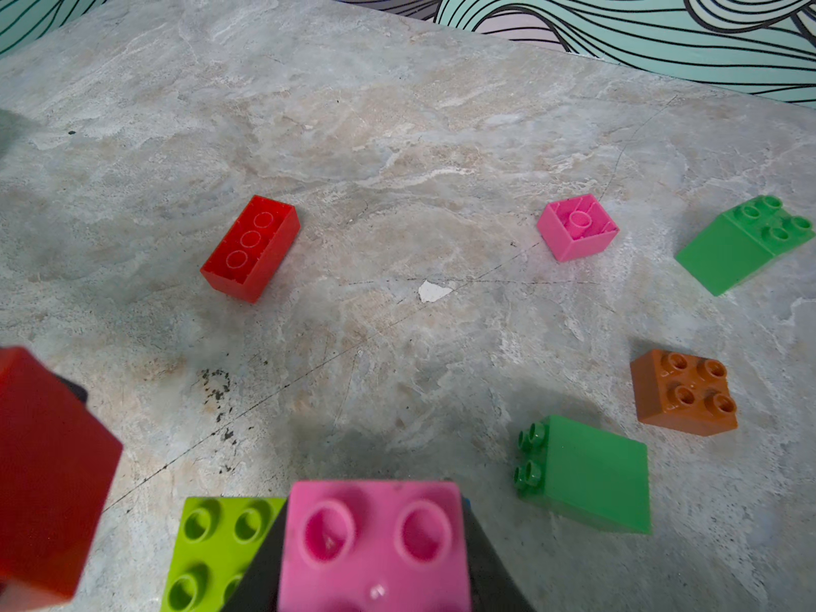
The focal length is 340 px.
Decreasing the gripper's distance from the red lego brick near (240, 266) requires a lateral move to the left.
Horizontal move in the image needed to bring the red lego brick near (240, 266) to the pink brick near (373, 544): right.
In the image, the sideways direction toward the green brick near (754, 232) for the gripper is right.
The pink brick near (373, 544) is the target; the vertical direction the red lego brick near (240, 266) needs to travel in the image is down.
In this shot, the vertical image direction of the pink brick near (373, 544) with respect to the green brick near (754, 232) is down.
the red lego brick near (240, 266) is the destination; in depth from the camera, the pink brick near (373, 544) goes farther
